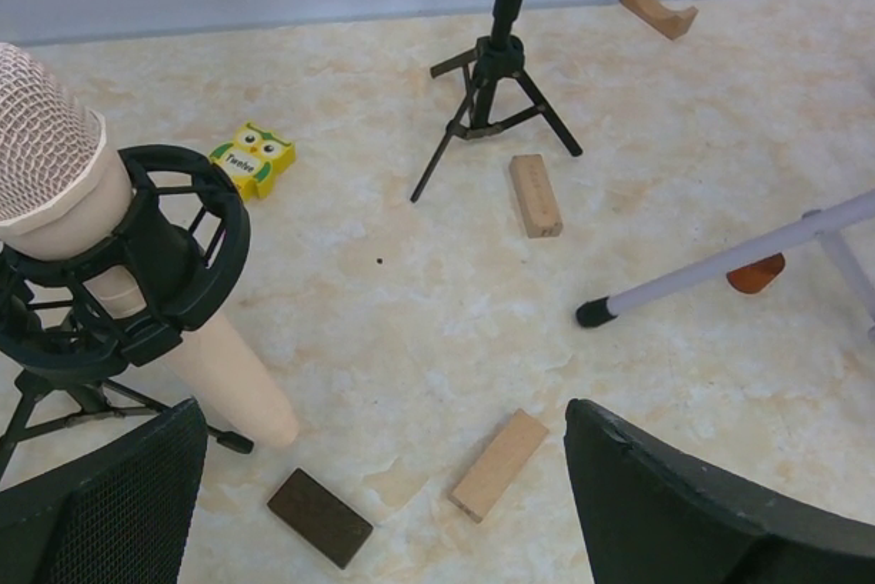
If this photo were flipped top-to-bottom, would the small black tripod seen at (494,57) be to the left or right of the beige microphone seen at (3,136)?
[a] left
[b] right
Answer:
[b]
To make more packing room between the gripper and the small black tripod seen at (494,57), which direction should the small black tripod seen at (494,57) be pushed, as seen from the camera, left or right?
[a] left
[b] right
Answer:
[b]
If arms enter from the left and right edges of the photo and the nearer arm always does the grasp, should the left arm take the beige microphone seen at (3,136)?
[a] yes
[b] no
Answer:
[a]
